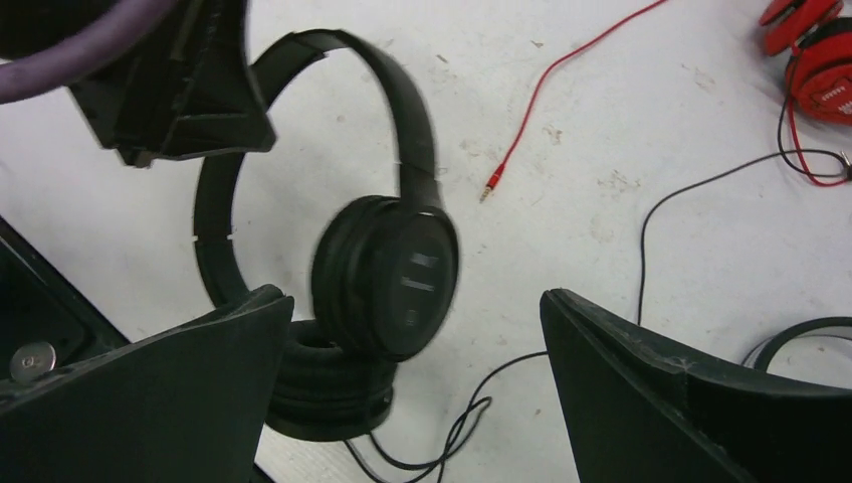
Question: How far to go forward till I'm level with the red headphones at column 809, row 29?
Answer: Approx. 28.4 cm.

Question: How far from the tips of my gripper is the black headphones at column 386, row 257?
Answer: Approx. 2.1 cm.

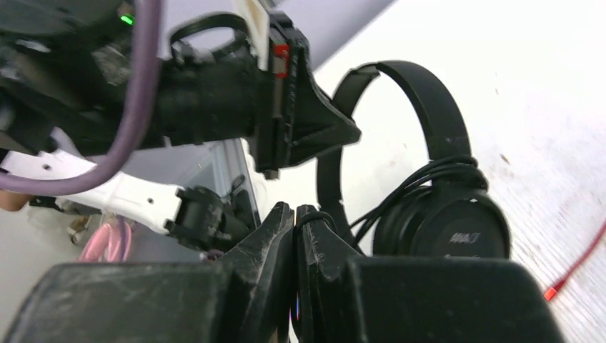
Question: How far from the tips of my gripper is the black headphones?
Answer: Approx. 7.1 cm.

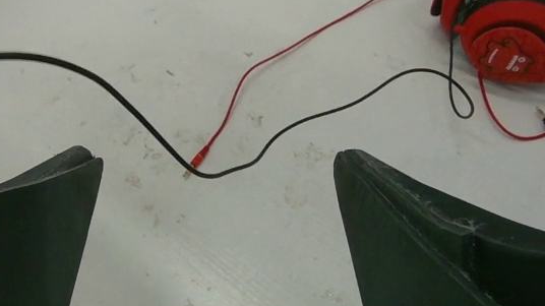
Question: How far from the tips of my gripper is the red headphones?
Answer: Approx. 35.2 cm.

